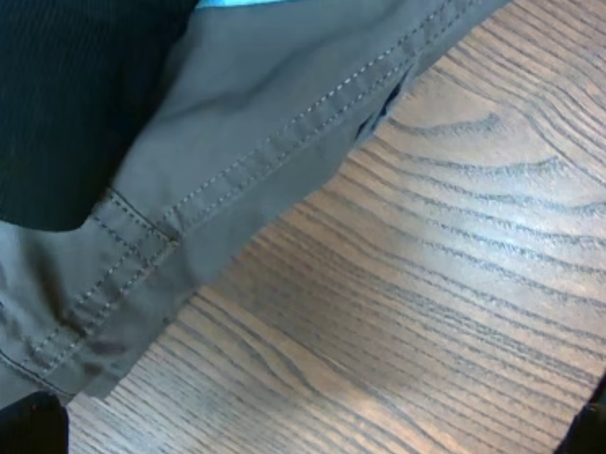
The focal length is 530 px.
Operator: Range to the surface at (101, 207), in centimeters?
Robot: 15.6 centimeters.
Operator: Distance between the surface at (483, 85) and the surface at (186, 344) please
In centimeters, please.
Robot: 16.1 centimeters.
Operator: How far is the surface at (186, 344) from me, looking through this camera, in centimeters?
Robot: 22.4 centimeters.
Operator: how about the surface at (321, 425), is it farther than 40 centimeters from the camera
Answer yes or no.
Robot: No.
